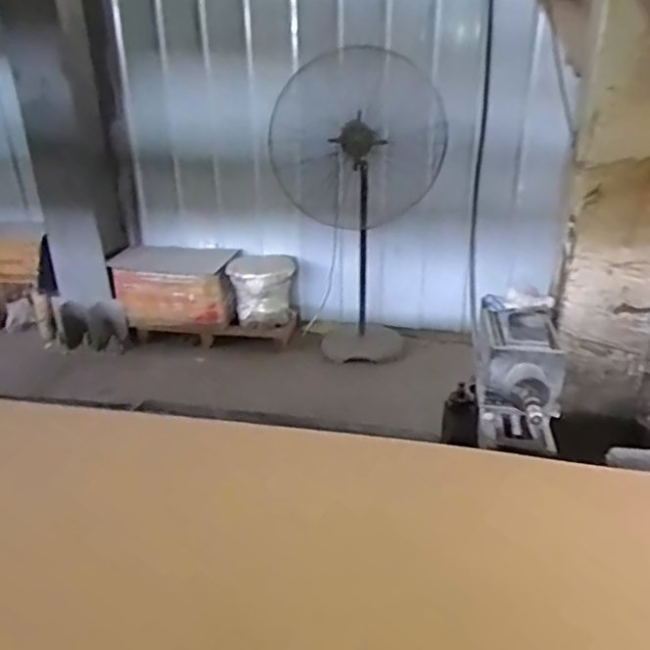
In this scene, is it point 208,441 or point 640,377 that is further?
point 640,377

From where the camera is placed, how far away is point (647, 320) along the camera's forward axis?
1.274 metres

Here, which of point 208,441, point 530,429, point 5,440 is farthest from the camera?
point 530,429

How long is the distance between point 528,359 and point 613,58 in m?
0.579

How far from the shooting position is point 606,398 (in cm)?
134.8

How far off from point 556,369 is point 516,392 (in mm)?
91

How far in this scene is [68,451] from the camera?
0.802 metres

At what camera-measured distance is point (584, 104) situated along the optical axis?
1133 millimetres

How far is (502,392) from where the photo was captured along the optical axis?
45.41 inches

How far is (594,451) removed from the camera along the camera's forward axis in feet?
4.480

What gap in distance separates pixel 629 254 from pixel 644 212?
0.088 m

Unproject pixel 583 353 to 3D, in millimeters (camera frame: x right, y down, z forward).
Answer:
(588, 66, 1320)

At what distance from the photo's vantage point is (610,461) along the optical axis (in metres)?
1.112

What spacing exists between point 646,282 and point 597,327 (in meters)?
0.137

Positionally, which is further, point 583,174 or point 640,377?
point 640,377

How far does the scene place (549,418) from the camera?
1.201 m

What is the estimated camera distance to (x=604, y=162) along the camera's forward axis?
1.154 meters

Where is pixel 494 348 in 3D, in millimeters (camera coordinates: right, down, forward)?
(331, 45, 1132)

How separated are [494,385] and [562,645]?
1.687ft

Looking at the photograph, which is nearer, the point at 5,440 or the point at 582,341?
the point at 5,440

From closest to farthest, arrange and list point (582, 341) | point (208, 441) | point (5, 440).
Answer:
point (5, 440) < point (208, 441) < point (582, 341)

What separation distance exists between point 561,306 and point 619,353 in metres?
0.175

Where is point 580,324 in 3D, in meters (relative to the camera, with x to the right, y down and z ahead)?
(0.573, -0.001, 1.302)
